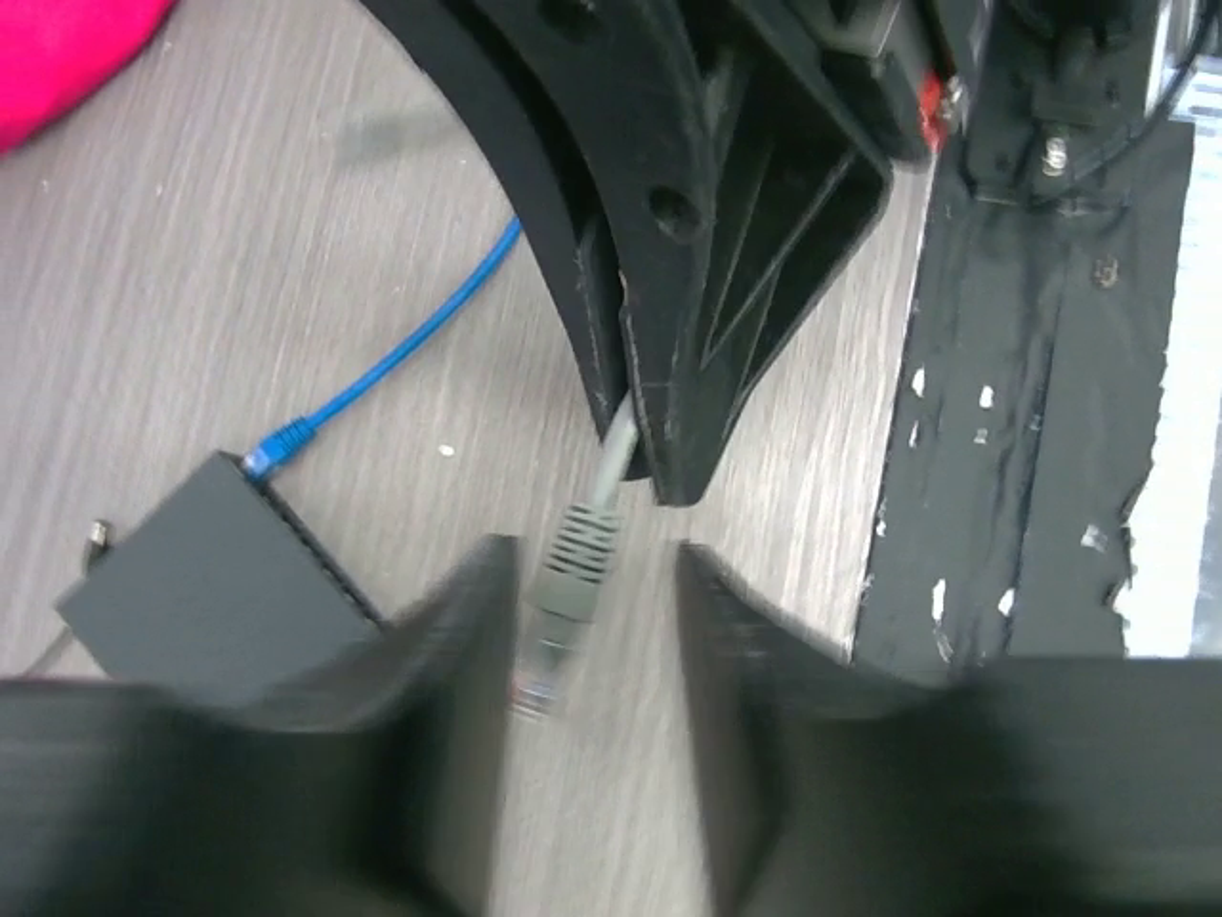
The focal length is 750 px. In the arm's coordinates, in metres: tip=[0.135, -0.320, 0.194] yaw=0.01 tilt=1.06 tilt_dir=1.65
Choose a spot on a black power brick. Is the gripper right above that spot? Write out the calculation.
Black power brick: at (218, 600)
Spot straight below the gripper: (596, 554)
Offset right in the picture ≈ -0.184 m
Offset up in the picture ≈ -0.010 m
Picture right, in the arm's axes = (cos(yaw), sin(yaw)) = (cos(0.01), sin(0.01)) = (1.000, 0.010)
Picture up, in the arm's axes = (-sin(yaw), cos(yaw)) = (-0.010, 1.000)
Move = offset right · picture right + offset up · picture up = -0.184 · (1.000, 0.010) + (-0.010) · (-0.010, 1.000) = (-0.184, -0.012) m
Goal = tip + move = (0.135, -0.320) + (-0.184, -0.012) = (-0.049, -0.332) m
Distance to move = √((-0.184)² + (-0.012)²) = 0.184 m
Lined up (within 0.02 m)? 0.184 ≥ 0.02, so no
